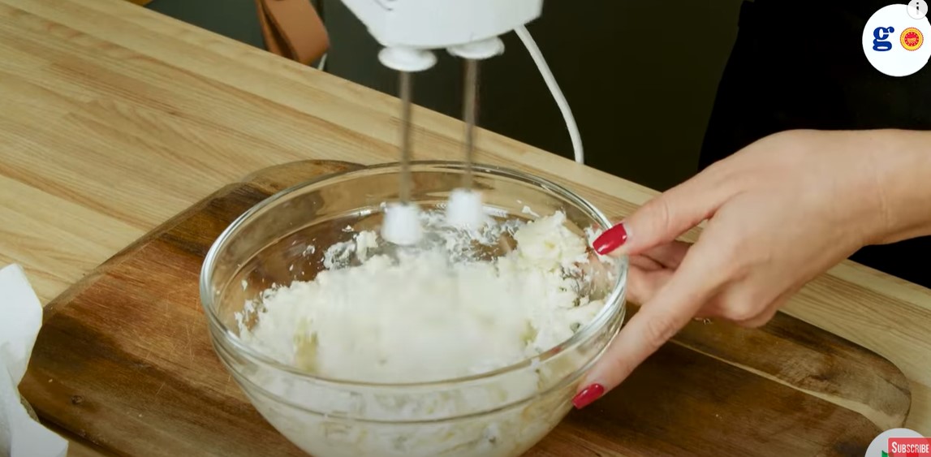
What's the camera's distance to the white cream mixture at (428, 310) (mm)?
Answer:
800 millimetres from the camera.
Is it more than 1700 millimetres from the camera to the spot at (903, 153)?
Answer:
No
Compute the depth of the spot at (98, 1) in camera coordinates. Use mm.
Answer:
It's roughly 1143 millimetres from the lens.
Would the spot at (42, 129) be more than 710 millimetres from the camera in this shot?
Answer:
Yes
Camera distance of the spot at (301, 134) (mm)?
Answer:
999 millimetres or so.
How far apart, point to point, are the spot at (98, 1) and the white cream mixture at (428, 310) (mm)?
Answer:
Roughly 491 millimetres in a straight line.
